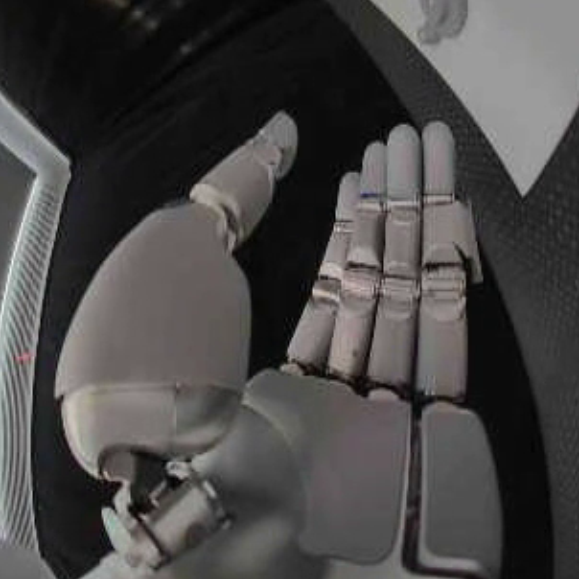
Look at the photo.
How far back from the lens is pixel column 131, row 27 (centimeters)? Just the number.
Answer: 81.3
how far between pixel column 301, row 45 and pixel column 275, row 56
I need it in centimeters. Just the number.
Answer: 12.4
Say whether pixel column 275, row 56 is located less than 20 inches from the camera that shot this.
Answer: no
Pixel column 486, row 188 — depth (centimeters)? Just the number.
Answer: 22.8
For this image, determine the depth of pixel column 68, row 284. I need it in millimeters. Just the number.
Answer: 1042
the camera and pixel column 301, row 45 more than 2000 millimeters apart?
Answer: no
